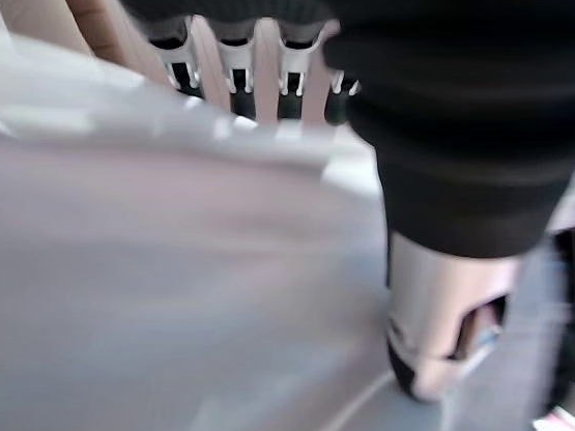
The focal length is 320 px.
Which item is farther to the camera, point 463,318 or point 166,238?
point 166,238

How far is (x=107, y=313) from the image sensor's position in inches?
3.52

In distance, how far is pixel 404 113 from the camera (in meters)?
0.05

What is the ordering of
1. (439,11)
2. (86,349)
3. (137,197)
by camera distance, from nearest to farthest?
(439,11), (86,349), (137,197)

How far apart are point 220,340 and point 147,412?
0.03m

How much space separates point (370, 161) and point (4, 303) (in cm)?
12.9

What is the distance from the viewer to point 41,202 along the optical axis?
3.78 inches

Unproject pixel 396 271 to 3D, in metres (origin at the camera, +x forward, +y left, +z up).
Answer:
(0.076, -0.025, -0.013)

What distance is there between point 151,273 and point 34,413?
0.04 m

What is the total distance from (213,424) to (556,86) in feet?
0.40

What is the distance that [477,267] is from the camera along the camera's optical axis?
64 mm

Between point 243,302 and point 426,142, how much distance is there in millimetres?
72

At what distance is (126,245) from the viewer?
0.325 feet

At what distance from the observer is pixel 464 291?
0.07 metres

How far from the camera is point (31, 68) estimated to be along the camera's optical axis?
10.6cm

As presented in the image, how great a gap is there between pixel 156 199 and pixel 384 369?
0.295 ft

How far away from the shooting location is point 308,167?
0.408 ft

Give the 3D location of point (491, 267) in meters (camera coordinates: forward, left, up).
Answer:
(0.064, -0.040, -0.010)

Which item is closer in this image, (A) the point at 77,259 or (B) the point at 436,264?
(B) the point at 436,264

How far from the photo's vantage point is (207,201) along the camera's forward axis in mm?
111

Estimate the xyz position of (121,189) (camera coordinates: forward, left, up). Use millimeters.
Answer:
(105, 55, 9)

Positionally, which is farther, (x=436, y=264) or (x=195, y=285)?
(x=195, y=285)

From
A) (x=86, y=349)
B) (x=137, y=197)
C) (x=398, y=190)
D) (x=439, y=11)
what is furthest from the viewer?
(x=137, y=197)
